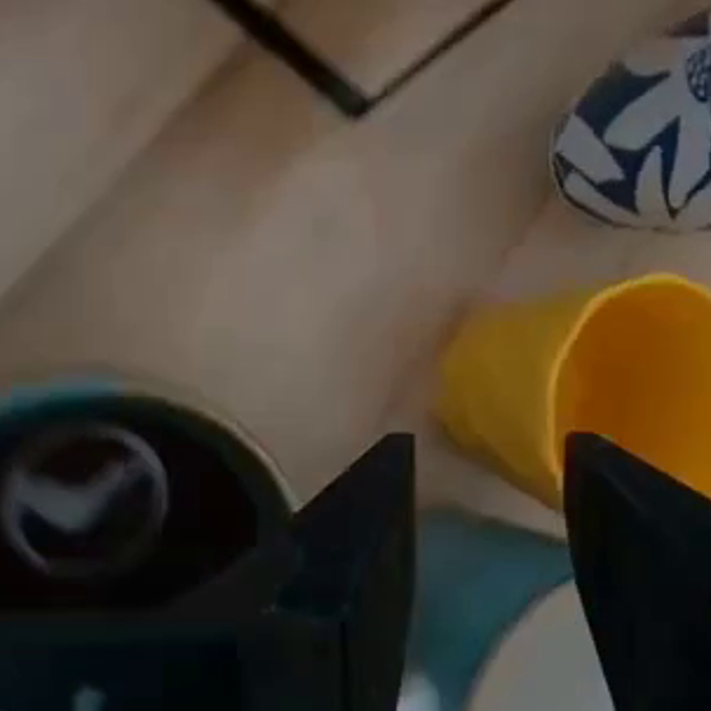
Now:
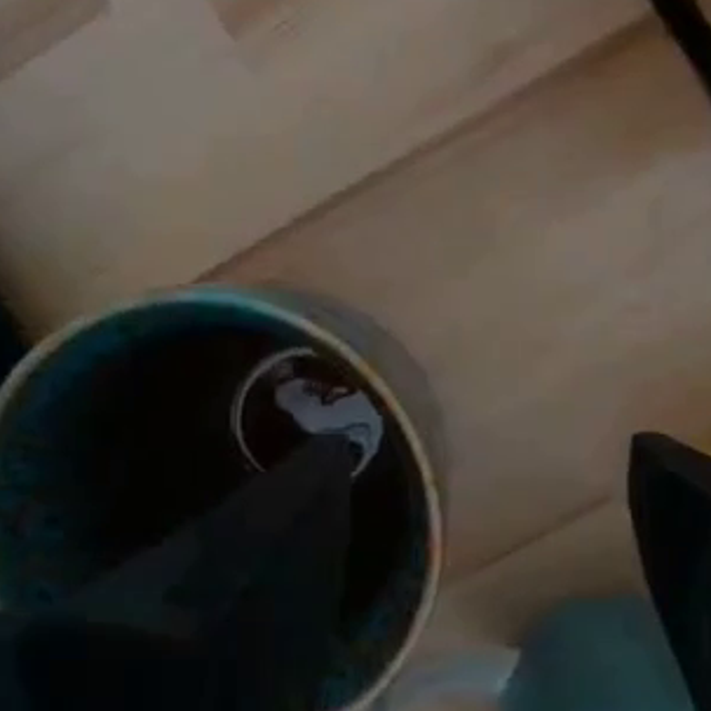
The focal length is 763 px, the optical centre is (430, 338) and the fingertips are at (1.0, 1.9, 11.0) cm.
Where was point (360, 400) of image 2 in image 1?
[120, 461]
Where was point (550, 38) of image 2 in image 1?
[165, 81]
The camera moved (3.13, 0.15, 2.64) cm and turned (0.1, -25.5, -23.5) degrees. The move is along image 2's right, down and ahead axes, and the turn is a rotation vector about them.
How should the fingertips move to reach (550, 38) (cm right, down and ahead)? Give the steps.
Match in image 1: (165, 81)
Lens distortion: small
With the camera's turn undone = (165, 81) rotated by (-0.1, 25.5, 23.5) degrees = (626, 74)
Parallax in x = 626 - 550 = 76 px
Pixels from centre = 626 - 430 = 196 px
Depth = (focal length · move right - pixels from centre · move ahead) / parallax = (763 · 3.13 - 196 · 2.64) / 76 = (2388.19 - 517.44) / 76 = 1870.75 / 76 = 24.6 cm
Right of the camera = (x - centre x) · depth / focal length = (550 - 430) · 24.6 / 763 = 3.9 cm
Down from the camera = (y - centre y) · depth / focal length = (38 - 338) · 24.6 / 763 = -9.7 cm
Offset = (right, down, depth) - fingertips = (3.9, -9.7, 24.6) - (1.0, 1.9, 11.0) = (2.9, -11.6, 13.6) cm
If I closed now, would that point be between the fingertips? no
